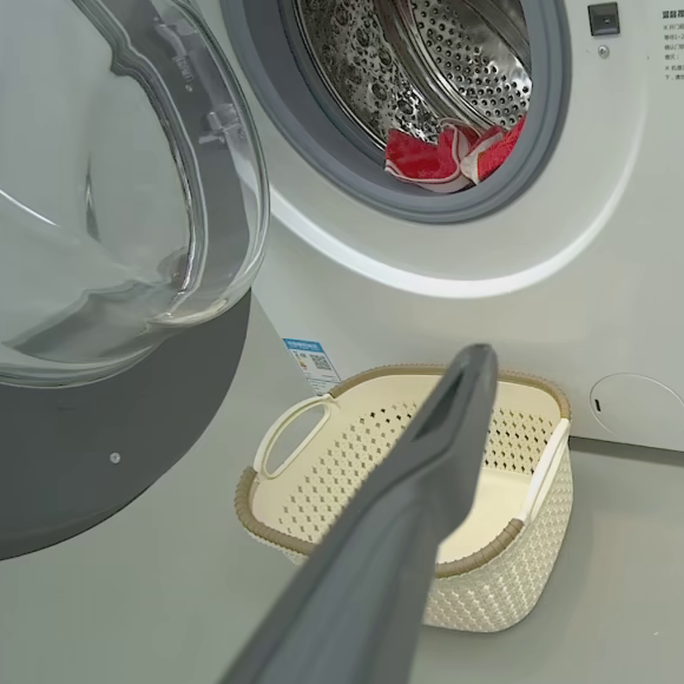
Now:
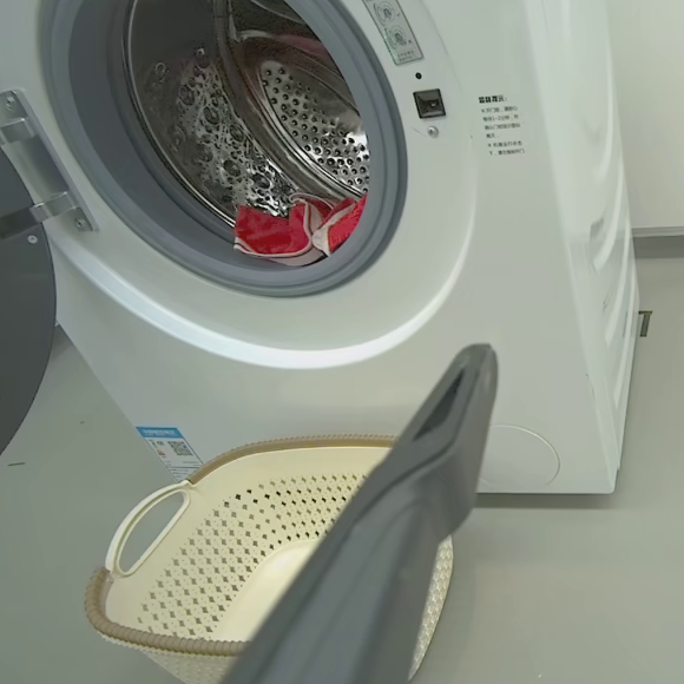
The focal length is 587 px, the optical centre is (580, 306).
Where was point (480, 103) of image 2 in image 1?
[663, 18]
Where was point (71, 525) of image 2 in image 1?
[218, 423]
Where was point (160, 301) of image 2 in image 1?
[312, 219]
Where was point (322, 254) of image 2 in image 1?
[470, 182]
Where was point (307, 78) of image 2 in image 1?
[455, 1]
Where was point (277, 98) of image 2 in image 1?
[424, 22]
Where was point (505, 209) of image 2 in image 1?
[672, 142]
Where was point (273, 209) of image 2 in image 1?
[417, 135]
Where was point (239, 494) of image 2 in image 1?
[374, 413]
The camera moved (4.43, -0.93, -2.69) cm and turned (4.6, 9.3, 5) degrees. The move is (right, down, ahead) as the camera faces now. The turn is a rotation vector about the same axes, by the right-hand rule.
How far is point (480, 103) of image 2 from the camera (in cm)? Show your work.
In image 1: (663, 18)
Lens distortion: small
Corrected for the turn = (663, 18) rotated by (-4.6, -9.3, -5) degrees = (544, 74)
Disparity in x = 544 − 480 = 64 px
Pixels from centre = 544 − 580 = -36 px
Depth = (focal length × move right − pixels from centre × move ahead) ÷ disparity = (587 × 4.43 − (-36) × (-2.69)) ÷ 64 = (2600.41 − 96.84) ÷ 64 = 2503.57 ÷ 64 = 39.1 cm
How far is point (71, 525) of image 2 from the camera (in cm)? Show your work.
In image 1: (218, 423)
Lens distortion: too large to triangulate
Depth ≈ 69.4 cm
